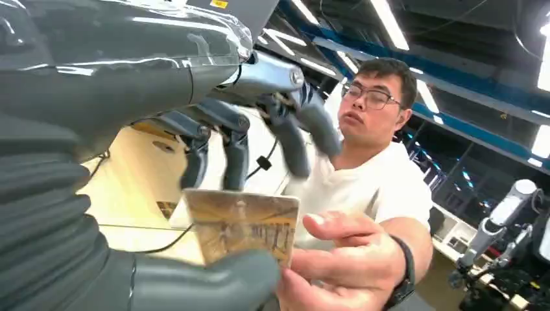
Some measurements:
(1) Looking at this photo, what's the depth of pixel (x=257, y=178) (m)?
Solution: Roughly 0.535 m.
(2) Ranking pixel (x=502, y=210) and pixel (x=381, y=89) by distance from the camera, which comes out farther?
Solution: Pixel (x=502, y=210).
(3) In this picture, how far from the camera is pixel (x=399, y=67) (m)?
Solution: Roughly 0.585 m.
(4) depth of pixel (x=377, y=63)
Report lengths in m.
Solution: Roughly 0.596 m.
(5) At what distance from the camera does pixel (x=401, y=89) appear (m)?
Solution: Roughly 0.589 m.
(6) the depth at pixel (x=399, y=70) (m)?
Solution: Roughly 0.583 m.
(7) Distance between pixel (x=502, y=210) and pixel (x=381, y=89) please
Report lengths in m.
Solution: Roughly 1.460 m.
